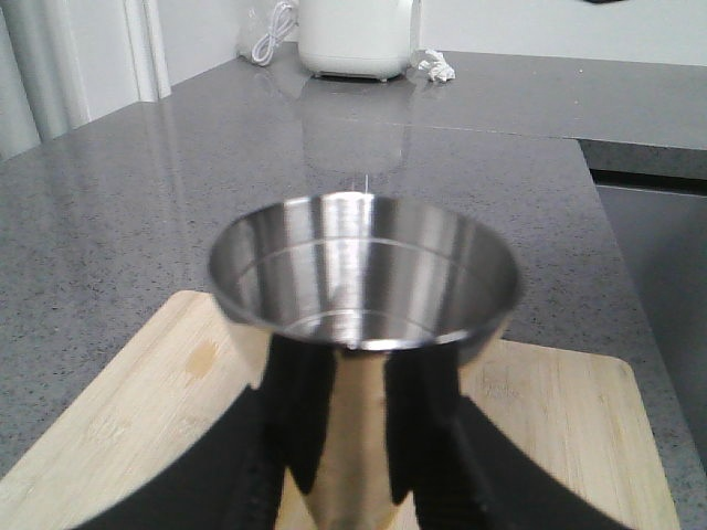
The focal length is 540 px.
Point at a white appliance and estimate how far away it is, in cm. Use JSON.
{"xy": [349, 38], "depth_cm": 91.3}
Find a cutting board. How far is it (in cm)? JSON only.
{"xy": [568, 405], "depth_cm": 27.4}
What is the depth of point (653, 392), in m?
0.307
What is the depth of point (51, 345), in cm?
33.3
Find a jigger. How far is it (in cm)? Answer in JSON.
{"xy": [377, 295], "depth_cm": 10.8}
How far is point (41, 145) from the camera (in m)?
0.642
